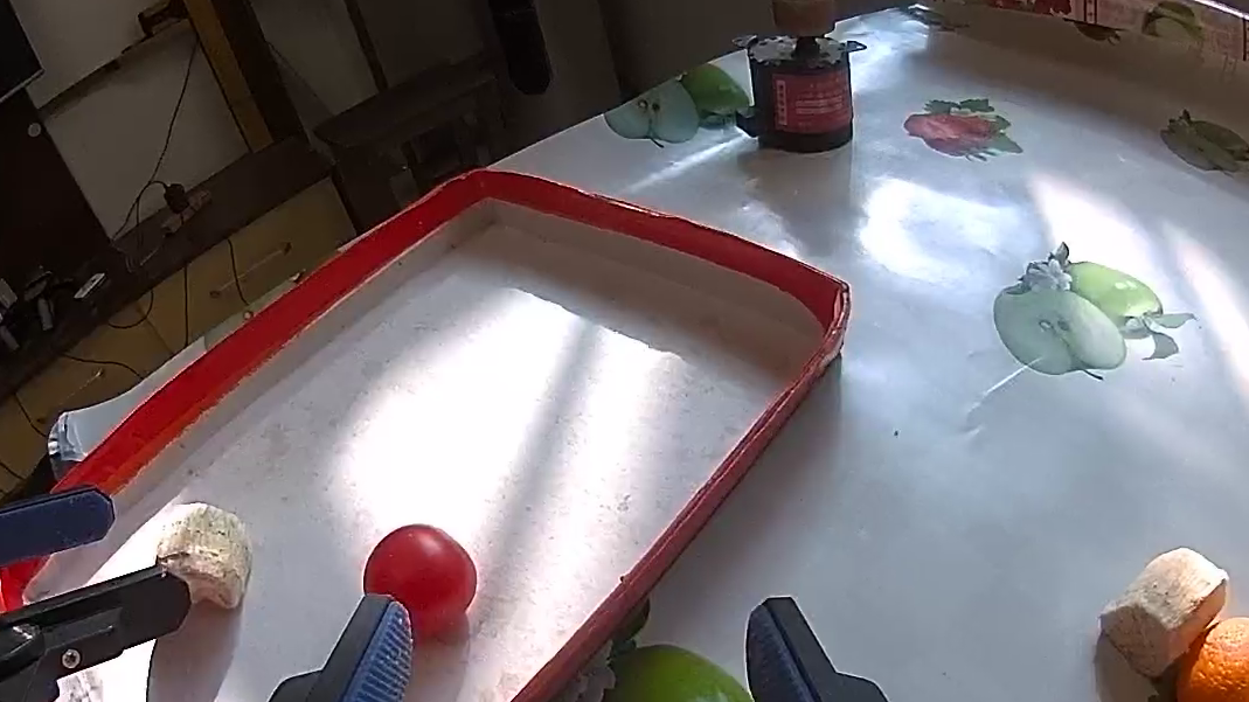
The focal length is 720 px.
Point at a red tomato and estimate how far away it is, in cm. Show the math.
Pixel: (422, 576)
Endpoints: (383, 538), (466, 622)
Span in pixels = √((466 - 383)² + (622 - 538)²) = 118 px
Physical span ≈ 3.4 cm
Depth = focal length × physical span / span in pixels = 720 × 3.4 / 118 = 20.7 cm
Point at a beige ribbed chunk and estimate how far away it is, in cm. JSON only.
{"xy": [206, 556], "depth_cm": 20.4}
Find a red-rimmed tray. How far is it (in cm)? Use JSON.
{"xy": [673, 229], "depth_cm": 28.6}
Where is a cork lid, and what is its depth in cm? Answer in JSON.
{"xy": [803, 12], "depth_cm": 31.4}
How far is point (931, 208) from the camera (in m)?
0.310
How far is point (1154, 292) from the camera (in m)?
0.238
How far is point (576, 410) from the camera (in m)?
0.259
